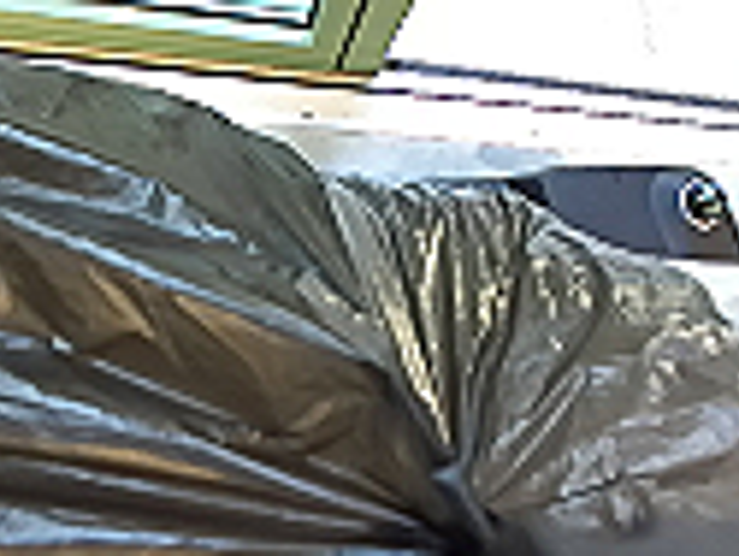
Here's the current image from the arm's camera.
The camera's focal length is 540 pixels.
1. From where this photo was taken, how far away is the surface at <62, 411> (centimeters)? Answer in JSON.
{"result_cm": 12.9}
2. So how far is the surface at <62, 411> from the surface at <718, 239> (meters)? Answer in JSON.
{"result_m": 0.697}
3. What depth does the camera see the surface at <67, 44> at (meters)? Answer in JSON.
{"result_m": 0.742}
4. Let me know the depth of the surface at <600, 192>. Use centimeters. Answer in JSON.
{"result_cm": 62.6}
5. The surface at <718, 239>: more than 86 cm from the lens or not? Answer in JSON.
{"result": false}
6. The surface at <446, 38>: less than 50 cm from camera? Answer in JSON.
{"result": false}
